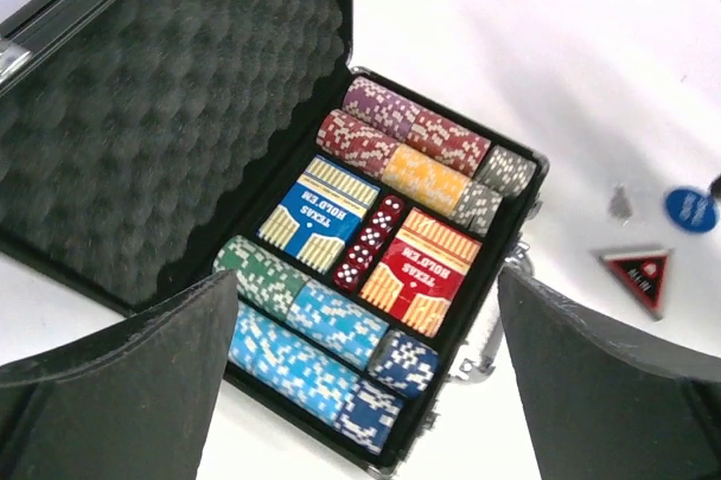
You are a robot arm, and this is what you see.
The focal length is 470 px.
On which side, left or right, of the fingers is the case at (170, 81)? left
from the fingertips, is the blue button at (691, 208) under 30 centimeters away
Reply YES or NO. NO.
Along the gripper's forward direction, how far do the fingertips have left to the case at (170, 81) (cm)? 14.4
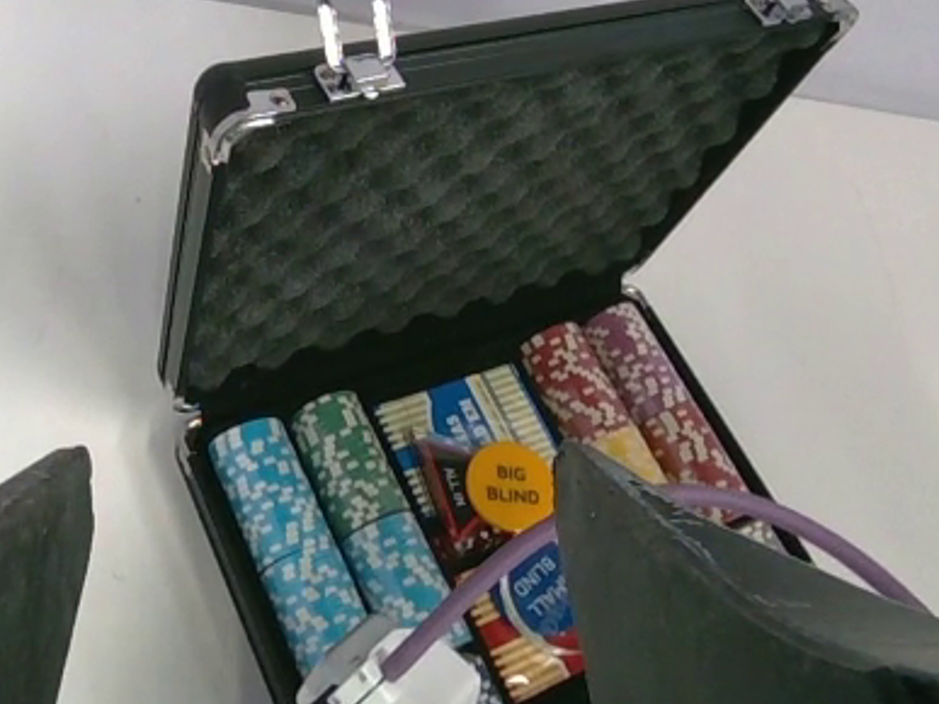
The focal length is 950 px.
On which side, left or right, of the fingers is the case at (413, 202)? right
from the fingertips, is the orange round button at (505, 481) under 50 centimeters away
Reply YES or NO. YES.
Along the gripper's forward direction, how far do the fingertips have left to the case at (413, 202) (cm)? 22.9
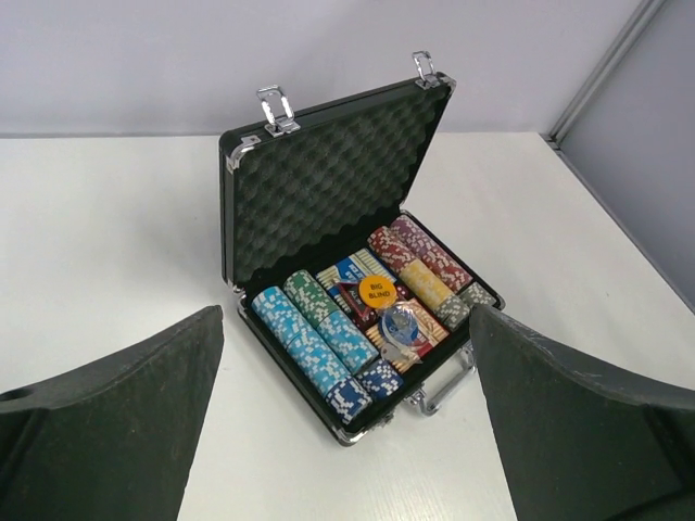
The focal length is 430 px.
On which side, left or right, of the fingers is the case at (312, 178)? left
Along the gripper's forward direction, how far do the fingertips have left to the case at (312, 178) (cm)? 27.4
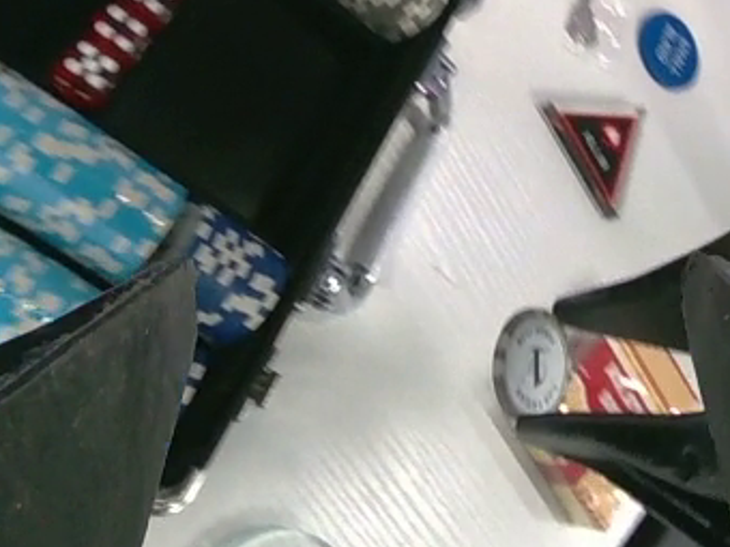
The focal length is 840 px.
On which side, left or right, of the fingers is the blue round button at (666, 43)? right
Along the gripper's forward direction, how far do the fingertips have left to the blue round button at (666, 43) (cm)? 29.6
